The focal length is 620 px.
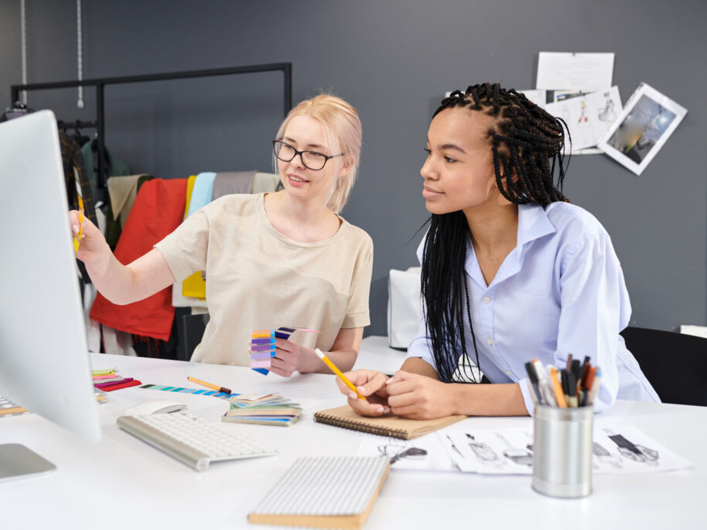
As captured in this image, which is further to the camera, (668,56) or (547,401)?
(668,56)

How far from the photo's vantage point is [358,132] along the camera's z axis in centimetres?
170

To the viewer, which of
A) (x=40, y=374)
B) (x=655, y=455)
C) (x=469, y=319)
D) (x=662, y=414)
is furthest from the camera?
(x=469, y=319)

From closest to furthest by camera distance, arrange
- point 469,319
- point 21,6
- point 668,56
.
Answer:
point 469,319, point 668,56, point 21,6

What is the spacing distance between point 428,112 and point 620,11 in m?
0.83

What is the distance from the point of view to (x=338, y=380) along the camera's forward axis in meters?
1.03

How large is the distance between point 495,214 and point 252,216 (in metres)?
0.70

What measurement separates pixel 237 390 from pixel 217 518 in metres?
0.55

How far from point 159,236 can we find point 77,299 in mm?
2116

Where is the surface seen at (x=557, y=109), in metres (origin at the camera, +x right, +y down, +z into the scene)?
(0.82, -0.62, 2.48)

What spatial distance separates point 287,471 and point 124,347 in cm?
226

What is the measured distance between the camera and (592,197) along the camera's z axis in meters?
2.49

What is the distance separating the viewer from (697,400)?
1270mm

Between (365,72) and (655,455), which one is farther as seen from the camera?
(365,72)

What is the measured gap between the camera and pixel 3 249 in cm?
71

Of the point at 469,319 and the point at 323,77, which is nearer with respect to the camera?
the point at 469,319

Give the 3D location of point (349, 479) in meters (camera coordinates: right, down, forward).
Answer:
(0.00, 0.25, 0.71)

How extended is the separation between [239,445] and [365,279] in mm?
869

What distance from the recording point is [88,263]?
1341mm

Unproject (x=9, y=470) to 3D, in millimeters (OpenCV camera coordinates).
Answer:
(-428, 256, 780)

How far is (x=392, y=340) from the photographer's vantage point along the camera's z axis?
7.92 ft

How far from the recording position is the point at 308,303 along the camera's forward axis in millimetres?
1590

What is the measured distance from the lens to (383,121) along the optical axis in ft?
8.88
